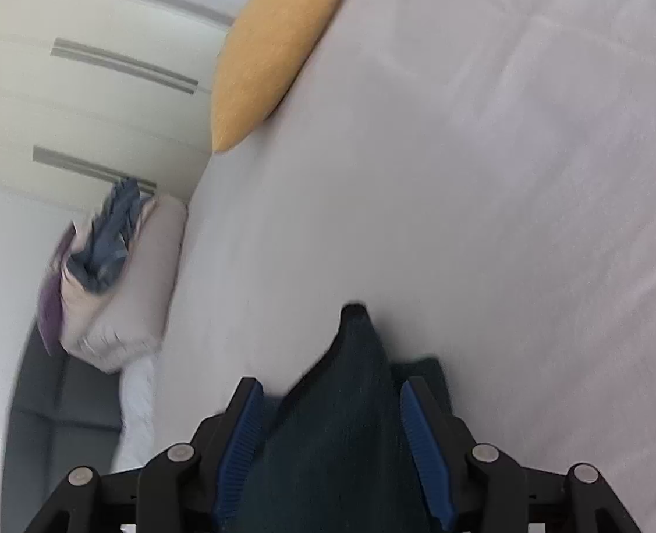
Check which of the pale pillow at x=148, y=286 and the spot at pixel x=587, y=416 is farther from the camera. The pale pillow at x=148, y=286.
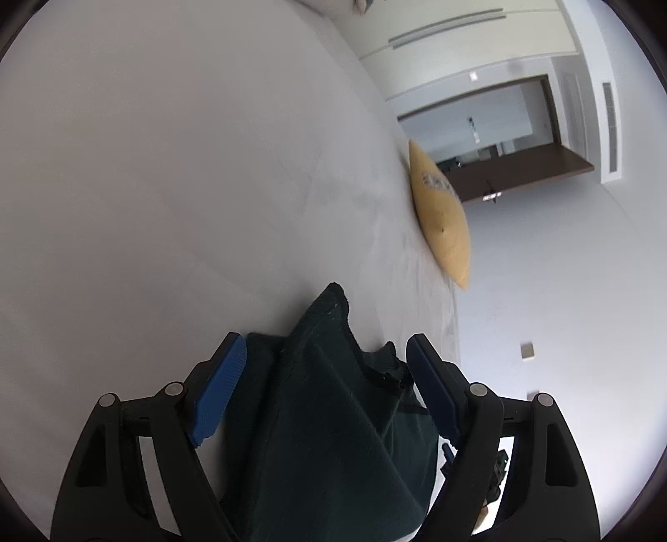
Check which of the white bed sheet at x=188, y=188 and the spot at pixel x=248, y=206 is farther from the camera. The spot at pixel x=248, y=206.
